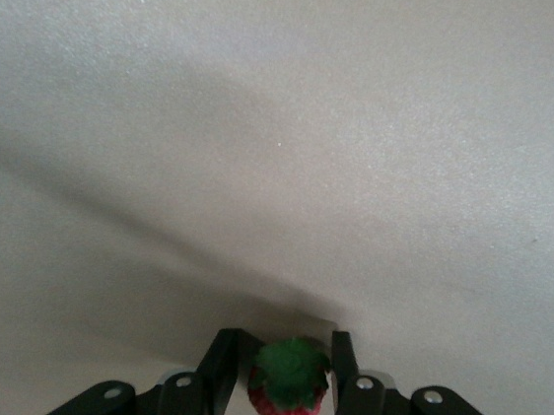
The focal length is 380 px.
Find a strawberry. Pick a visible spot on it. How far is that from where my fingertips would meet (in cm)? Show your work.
Where the fingertips would meet: at (283, 366), depth ≈ 16.4 cm
Strawberry: at (288, 385), depth ≈ 13.8 cm
Ahead = object depth - fingertip depth = 13.8 - 16.4 = -2.6 cm
Right of the fingertips ≈ 0.3 cm
Down from the fingertips ≈ -0.3 cm
Total distance = √(ahead² + right² + down²) = √((-2.6)² + 0.3² + (-0.3)²) = 2.6 cm
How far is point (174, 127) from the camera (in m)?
0.135
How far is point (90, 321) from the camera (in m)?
0.148
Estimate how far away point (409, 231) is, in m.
0.150
